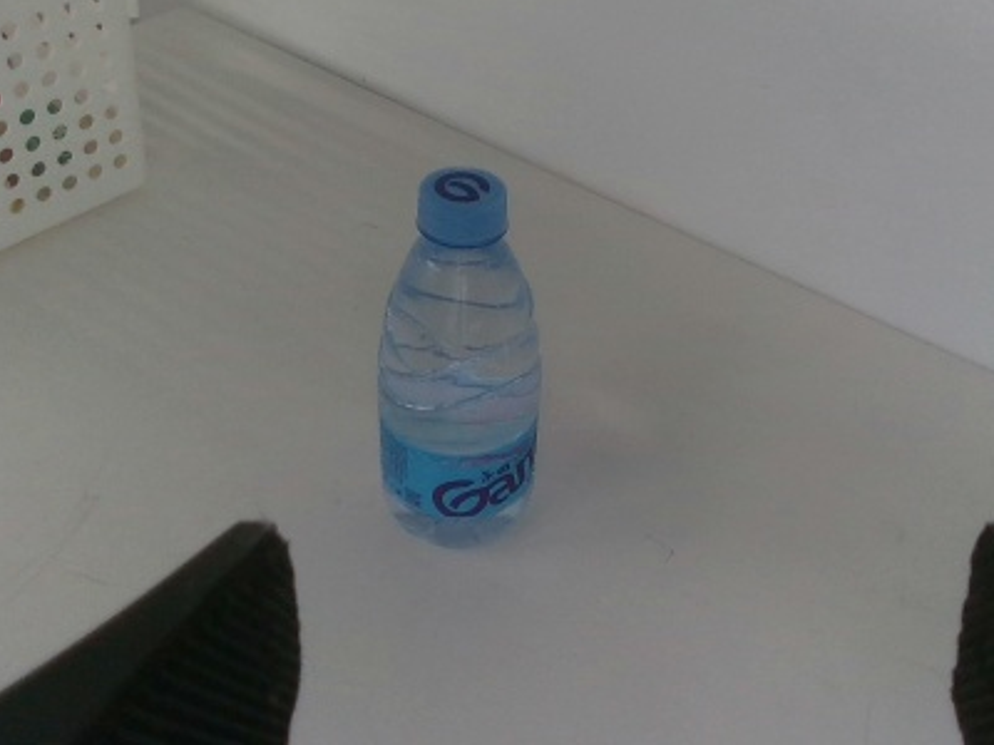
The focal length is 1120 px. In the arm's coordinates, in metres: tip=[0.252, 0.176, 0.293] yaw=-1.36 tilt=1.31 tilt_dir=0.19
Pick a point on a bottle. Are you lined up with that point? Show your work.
Bottle: at (458, 356)
Spot straight below the gripper: below the picture
Offset right in the picture ≈ -0.037 m
Offset up in the picture ≈ 0.246 m
Picture right, in the arm's axes = (cos(yaw), sin(yaw)) = (cos(-1.36), sin(-1.36)) = (0.209, -0.978)
Picture up, in the arm's axes = (-sin(yaw), cos(yaw)) = (0.978, 0.209)
Move = offset right · picture right + offset up · picture up = -0.037 · (0.209, -0.978) + 0.246 · (0.978, 0.209) = (0.233, 0.088) m
New position = tip + move = (0.252, 0.176) + (0.233, 0.088) = (0.485, 0.264) m
Length of the move = √(0.233² + 0.088²) = 0.249 m
Lined up (within 0.02 m)? 0.249 ≥ 0.02, so no
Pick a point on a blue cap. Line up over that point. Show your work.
Blue cap: at (463, 197)
Spot straight below the gripper: below the picture
Offset right in the picture ≈ -0.038 m
Offset up in the picture ≈ 0.264 m
Picture right, in the arm's axes = (cos(yaw), sin(yaw)) = (cos(-1.36), sin(-1.36)) = (0.209, -0.978)
Picture up, in the arm's axes = (-sin(yaw), cos(yaw)) = (0.978, 0.209)
Move = offset right · picture right + offset up · picture up = -0.038 · (0.209, -0.978) + 0.264 · (0.978, 0.209) = (0.250, 0.092) m
New position = tip + move = (0.252, 0.176) + (0.250, 0.092) = (0.502, 0.268) m
Length of the move = √(0.250² + 0.092²) = 0.266 m
Lined up already (within 0.02 m)? 0.266 ≥ 0.02, so no
